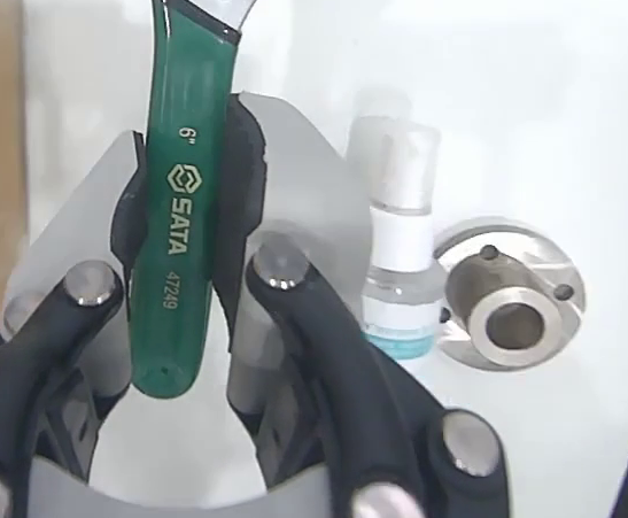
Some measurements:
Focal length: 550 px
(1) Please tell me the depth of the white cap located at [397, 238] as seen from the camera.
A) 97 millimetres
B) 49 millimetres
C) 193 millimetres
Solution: C
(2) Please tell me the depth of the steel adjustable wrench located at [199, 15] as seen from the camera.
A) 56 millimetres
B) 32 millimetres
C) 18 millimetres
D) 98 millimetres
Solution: D
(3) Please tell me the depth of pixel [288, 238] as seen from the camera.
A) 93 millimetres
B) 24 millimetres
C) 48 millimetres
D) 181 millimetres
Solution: A
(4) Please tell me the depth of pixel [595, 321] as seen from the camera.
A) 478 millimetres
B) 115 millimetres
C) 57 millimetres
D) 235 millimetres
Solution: D
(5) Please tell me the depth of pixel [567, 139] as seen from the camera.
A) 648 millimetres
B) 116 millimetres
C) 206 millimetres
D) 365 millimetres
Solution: C
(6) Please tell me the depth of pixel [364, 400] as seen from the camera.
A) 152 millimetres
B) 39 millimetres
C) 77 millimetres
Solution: C
